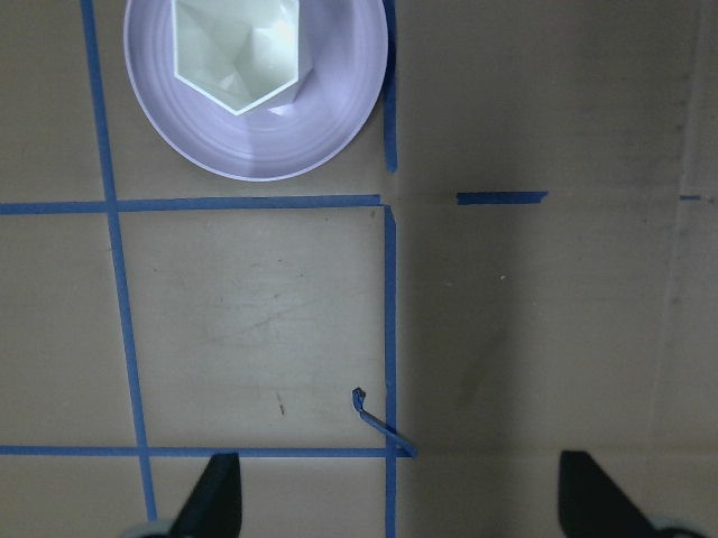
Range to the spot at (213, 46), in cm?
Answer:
37 centimeters
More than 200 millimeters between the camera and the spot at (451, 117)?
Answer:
Yes
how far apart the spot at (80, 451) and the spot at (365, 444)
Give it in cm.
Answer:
28 centimeters
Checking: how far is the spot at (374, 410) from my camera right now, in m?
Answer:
0.48 meters
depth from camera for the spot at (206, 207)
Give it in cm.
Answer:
45 centimeters
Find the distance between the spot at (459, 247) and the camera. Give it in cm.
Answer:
44 centimeters
